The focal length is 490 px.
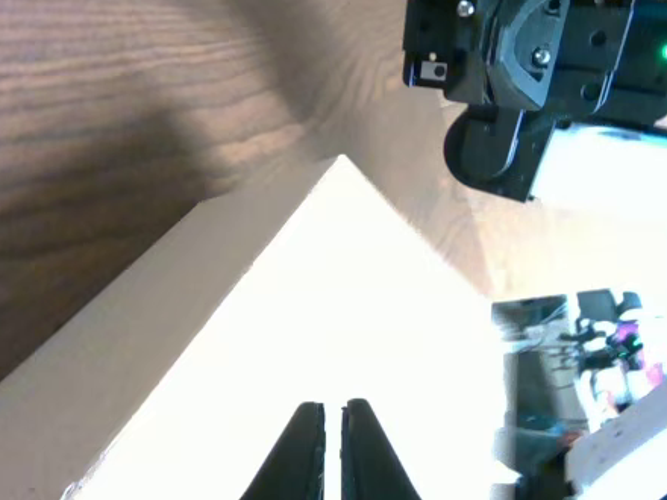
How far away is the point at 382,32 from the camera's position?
0.690m

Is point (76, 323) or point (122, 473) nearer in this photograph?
point (122, 473)

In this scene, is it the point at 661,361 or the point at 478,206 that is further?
the point at 661,361

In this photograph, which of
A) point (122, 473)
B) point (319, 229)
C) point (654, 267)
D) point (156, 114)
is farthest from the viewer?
point (654, 267)

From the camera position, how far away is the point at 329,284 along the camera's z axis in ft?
0.614

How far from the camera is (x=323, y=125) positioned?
46.9cm

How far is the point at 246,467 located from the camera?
134 mm

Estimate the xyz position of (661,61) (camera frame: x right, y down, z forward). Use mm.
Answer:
(180, -104, 269)

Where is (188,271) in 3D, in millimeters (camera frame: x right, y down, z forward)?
(-54, 8, 185)

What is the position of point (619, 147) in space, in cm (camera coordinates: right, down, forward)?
(17.2, -6.2, 29.6)

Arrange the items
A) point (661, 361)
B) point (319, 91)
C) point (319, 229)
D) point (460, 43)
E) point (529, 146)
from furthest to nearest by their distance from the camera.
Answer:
1. point (661, 361)
2. point (319, 91)
3. point (529, 146)
4. point (460, 43)
5. point (319, 229)

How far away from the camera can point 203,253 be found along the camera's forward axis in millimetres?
198

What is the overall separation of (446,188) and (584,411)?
2063 millimetres

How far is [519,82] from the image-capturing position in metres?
0.212

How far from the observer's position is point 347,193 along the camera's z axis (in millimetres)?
215

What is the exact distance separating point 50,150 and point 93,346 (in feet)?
0.343

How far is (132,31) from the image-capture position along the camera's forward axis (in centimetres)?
27.8

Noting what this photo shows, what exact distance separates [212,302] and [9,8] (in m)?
0.177

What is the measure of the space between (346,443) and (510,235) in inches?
36.44

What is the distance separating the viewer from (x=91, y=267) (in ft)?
0.742

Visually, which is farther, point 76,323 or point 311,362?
point 76,323

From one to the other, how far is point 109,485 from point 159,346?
0.043 meters

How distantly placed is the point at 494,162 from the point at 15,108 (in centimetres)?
25.9
